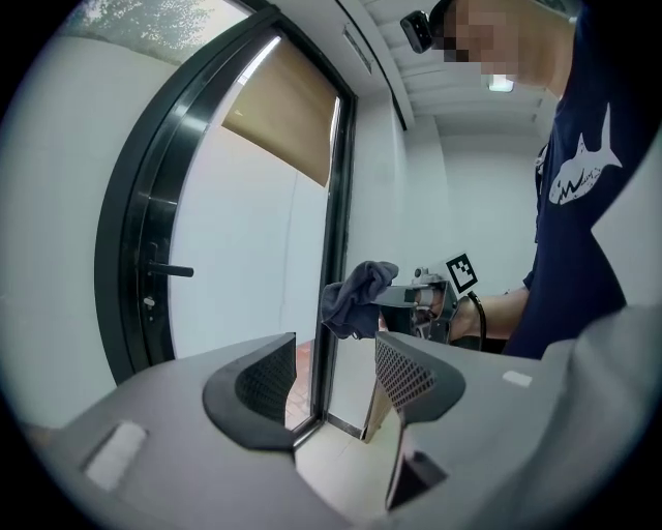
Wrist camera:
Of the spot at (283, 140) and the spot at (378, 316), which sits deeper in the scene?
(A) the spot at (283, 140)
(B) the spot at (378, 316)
A
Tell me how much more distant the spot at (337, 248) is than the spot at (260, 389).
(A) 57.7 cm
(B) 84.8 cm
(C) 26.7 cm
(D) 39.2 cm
B
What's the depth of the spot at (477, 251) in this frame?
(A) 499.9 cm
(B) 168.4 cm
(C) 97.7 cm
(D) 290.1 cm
C
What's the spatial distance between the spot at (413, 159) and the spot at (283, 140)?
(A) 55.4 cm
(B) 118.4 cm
B
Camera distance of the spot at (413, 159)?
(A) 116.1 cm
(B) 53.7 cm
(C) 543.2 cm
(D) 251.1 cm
A
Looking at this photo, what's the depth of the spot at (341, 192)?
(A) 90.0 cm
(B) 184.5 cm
A
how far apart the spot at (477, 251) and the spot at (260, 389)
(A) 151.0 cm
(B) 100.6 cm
A
